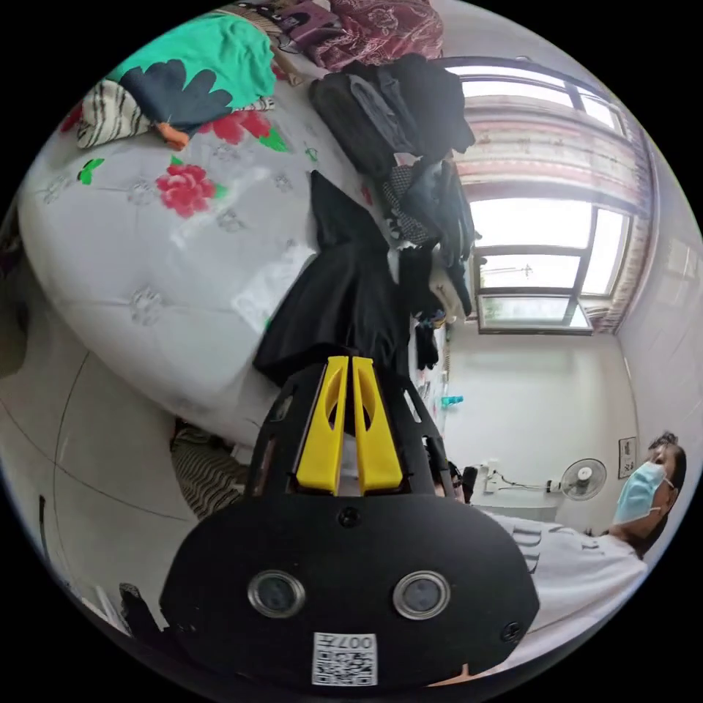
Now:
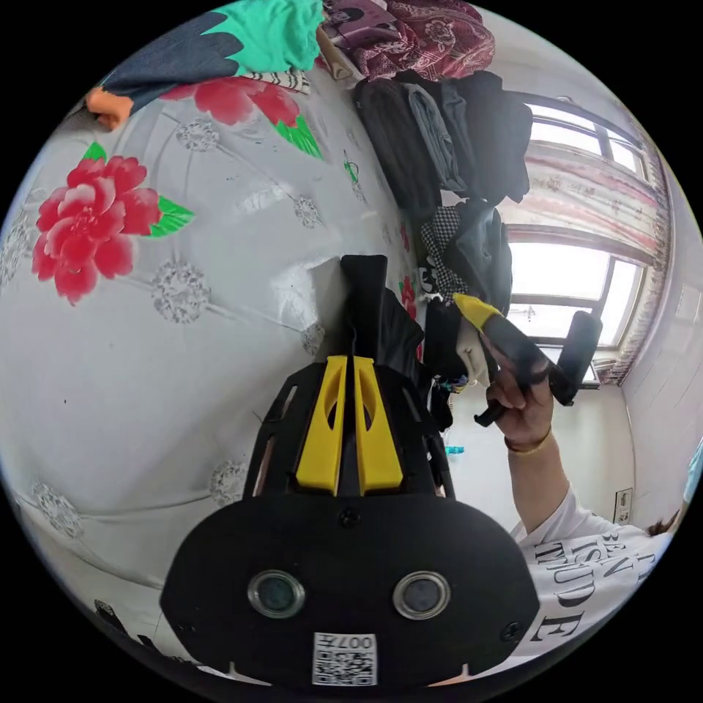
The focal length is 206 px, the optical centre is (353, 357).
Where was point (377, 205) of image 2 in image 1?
[336, 176]
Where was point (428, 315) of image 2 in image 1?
[401, 261]
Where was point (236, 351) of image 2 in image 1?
[253, 247]
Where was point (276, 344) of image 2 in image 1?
[272, 248]
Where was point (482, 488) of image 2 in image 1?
[483, 435]
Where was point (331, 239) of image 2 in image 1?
[299, 198]
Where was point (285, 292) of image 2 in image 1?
[275, 225]
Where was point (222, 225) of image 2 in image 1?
[242, 195]
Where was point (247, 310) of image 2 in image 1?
[257, 231]
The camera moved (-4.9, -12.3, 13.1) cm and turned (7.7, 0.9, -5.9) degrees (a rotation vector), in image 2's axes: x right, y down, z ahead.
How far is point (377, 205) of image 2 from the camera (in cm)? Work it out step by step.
Same point in image 1: (336, 176)
Lens distortion: too large to triangulate
Estimated depth ≈ 31.0 cm
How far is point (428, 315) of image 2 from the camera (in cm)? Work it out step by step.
Same point in image 1: (401, 261)
Lens distortion: too large to triangulate
Estimated depth ≈ 71.7 cm
